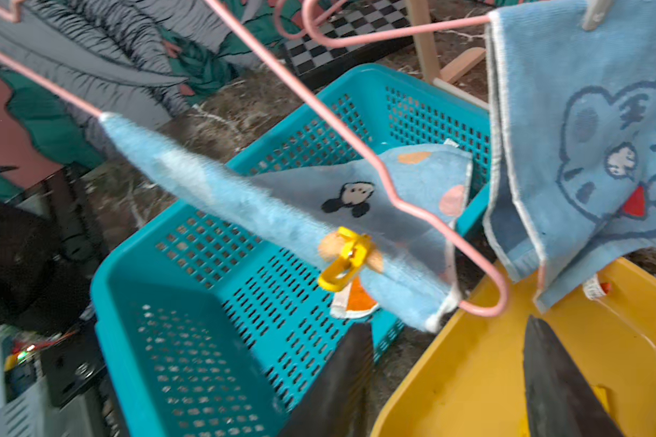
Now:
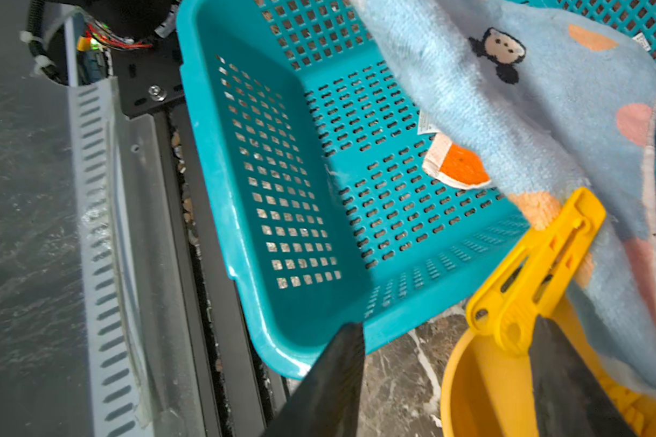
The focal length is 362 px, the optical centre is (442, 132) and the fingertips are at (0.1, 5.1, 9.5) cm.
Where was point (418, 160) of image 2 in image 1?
[328, 310]
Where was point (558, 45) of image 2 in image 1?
[393, 171]
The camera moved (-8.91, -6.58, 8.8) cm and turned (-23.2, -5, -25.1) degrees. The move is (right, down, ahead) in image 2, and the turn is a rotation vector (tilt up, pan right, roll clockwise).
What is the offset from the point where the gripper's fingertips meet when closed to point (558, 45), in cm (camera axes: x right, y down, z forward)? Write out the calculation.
In image 1: (393, 171)
Lens distortion: small
Corrected for the turn = (393, 171) rotated by (23.2, 5, 25.1) degrees = (443, 7)
Parallax in x = 443 - 558 = -115 px
Pixels from centre = 443 - 442 = 1 px
Depth = (focal length * move right - pixels from centre * move ahead) / parallax = (362 * (-8.91) - 1 * 8.8) / (-115) = (-3225.42 - 8.8) / (-115) = -3234.22 / (-115) = 28.1 cm
Right of the camera: about 9.0 cm
Down from the camera: about -6.3 cm
From the fingertips = (right, down, depth) - fingertips = (9.0, -6.3, 28.1) - (0.1, 5.1, 9.5) = (8.9, -11.4, 18.6) cm
Between the fingers? no
